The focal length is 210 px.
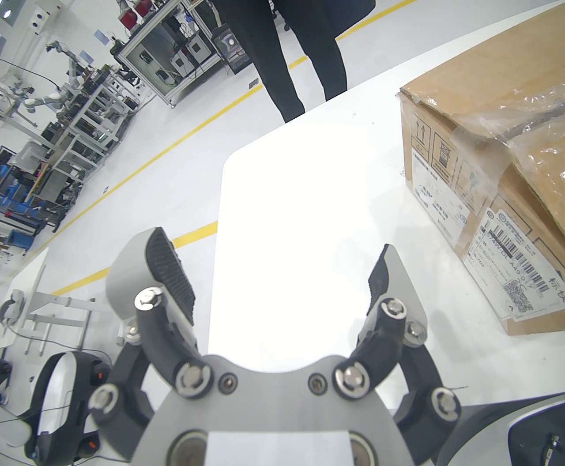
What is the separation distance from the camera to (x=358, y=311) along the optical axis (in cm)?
29.3

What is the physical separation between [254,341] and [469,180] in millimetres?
349

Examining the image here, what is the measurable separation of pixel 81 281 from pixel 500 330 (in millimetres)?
3105

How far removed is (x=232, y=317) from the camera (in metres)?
0.387

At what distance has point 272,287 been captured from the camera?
0.373m

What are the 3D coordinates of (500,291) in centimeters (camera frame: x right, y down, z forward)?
(21.7, 5.4, 18.6)

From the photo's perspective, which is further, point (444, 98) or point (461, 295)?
point (461, 295)

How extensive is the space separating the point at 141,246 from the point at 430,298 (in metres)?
0.314

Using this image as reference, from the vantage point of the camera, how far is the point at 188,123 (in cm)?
240.0

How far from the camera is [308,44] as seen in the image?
2.935 feet

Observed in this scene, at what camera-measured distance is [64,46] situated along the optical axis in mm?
3247

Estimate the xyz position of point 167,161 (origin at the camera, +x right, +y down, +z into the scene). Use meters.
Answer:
(-1.158, -0.796, 2.258)

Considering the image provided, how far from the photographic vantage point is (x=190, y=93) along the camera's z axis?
108.95 inches

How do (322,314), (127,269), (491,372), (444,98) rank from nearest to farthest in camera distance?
(127,269) < (444,98) < (491,372) < (322,314)

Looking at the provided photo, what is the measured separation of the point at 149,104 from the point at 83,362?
4.095 metres

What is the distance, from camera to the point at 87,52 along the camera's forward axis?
4.034m

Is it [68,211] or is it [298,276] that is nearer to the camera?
[298,276]

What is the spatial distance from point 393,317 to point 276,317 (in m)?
0.291

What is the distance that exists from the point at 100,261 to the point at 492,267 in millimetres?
2842

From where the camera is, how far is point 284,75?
1.000m

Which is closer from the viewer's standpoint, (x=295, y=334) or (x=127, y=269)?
(x=127, y=269)

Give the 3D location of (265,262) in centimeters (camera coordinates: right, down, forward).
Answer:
(-1.7, 5.3, 40.2)

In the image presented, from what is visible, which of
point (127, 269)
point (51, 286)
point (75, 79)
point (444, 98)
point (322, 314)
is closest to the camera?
point (127, 269)
